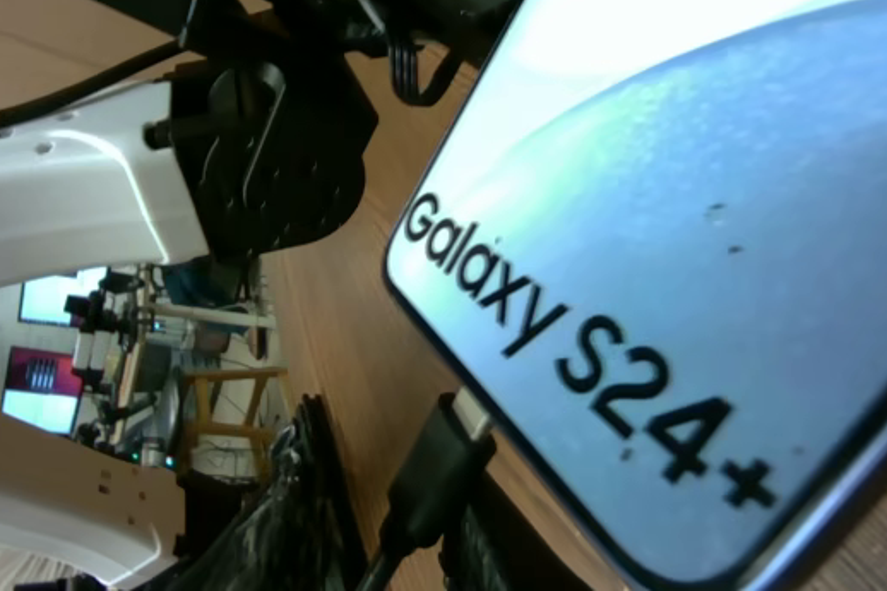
Q1. Assuming the lens faces north, is the black connector at x=451, y=454 west or east of the phone at x=666, y=257?
A1. west

Q2. From the middle of the image, which direction, right or left, should a sideways sweep go so that it meets the phone at x=666, y=257 on its way to the border?
A2. right

Q3. Reading the image line by line, starting at the top like a page of text, which of the black connector at x=451, y=454 or the phone at x=666, y=257 comes later?
A3. the black connector

Q4. Which would a lidar pulse from the camera bounce back from sooner: the phone at x=666, y=257 or the black connector at x=451, y=454?
A4. the phone

